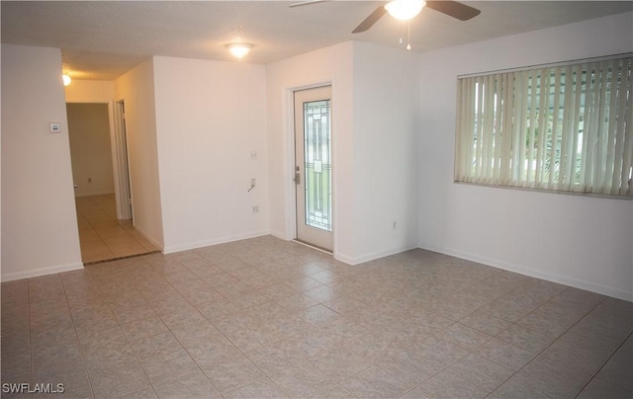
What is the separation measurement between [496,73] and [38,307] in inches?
201

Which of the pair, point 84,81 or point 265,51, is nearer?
point 265,51

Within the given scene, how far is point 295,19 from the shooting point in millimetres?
3510

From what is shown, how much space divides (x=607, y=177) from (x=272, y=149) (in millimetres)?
4018

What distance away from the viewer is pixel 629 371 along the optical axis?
2.64 m

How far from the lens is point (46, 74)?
14.6ft

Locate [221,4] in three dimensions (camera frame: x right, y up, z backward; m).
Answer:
(-0.72, 1.47, -3.08)

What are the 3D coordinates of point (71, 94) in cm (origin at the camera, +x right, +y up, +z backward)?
(-403, 173, -675)

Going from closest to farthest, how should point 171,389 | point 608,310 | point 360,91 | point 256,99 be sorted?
point 171,389 < point 608,310 < point 360,91 < point 256,99

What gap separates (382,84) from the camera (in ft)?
15.6

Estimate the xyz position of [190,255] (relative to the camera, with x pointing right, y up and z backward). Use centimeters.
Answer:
(-162, -72, -527)

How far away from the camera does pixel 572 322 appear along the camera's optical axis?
3.30 metres

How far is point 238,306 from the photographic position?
3715mm

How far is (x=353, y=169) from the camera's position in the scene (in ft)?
15.2

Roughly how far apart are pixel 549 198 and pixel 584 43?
1.46m

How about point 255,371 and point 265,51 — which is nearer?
point 255,371

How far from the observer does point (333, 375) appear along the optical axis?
2.64 metres

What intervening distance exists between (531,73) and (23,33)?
4.91 m

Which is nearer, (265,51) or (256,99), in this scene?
(265,51)

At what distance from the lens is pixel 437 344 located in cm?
301

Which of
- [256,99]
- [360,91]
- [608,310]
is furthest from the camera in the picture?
[256,99]

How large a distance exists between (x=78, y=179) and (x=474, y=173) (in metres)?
9.47

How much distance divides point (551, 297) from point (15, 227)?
17.9 ft
